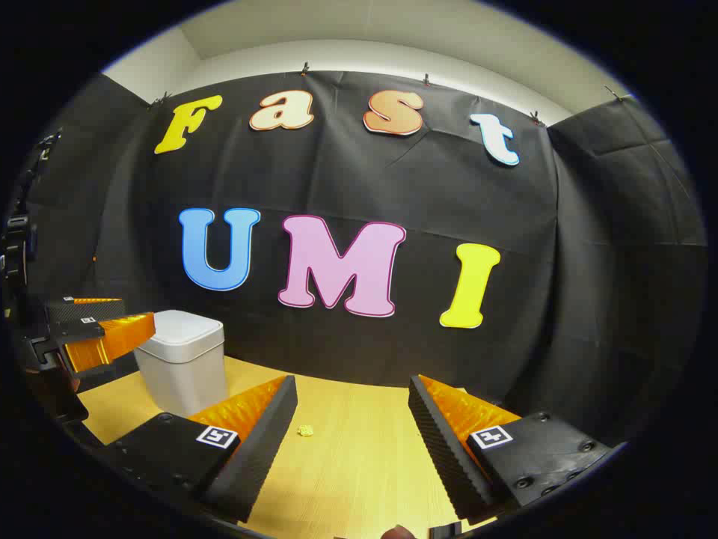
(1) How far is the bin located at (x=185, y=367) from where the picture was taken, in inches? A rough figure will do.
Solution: 14
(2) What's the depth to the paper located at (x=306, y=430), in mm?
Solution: 481
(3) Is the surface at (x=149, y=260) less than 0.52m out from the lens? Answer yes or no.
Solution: no
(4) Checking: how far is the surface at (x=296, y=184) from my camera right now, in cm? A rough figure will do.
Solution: 66
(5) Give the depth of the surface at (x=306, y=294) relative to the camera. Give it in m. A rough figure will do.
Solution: 0.71
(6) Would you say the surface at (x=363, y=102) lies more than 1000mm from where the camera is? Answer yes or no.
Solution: no
